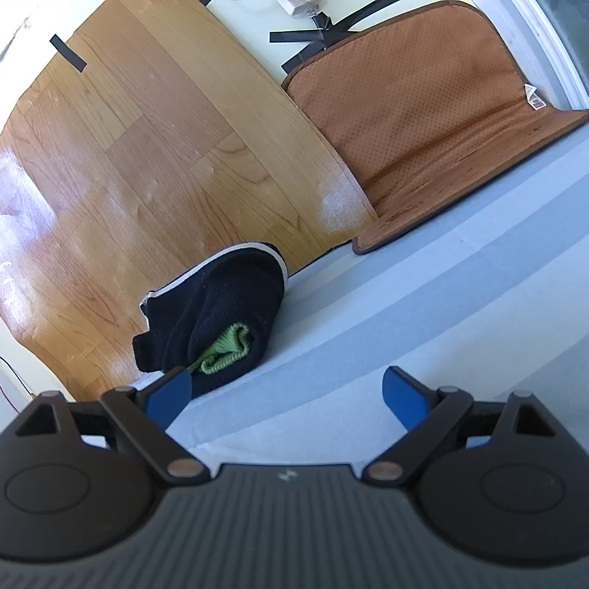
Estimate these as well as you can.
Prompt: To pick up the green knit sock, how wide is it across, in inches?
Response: The green knit sock: about 1.0 in.

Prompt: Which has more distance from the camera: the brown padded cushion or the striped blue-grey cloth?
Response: The brown padded cushion is more distant.

